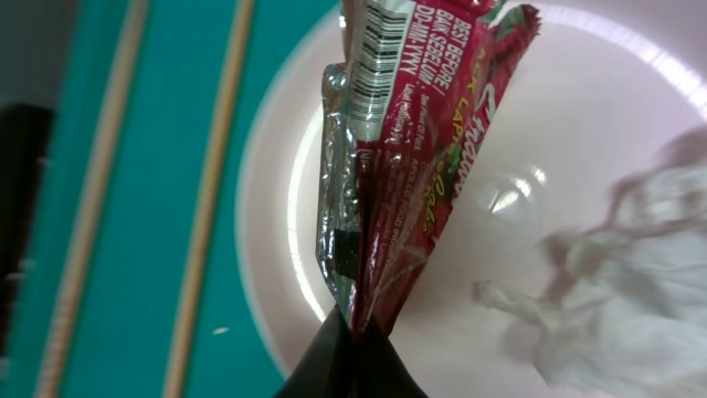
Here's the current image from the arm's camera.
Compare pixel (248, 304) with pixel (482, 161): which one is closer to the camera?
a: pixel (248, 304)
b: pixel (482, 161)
b

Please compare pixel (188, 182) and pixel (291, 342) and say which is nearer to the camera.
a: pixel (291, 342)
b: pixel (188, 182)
a

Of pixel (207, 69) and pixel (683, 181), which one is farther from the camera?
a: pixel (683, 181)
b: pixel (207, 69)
b

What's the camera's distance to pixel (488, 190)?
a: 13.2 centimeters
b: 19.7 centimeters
a

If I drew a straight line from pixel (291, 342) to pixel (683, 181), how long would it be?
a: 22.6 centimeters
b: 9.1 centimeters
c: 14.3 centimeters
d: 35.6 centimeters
c

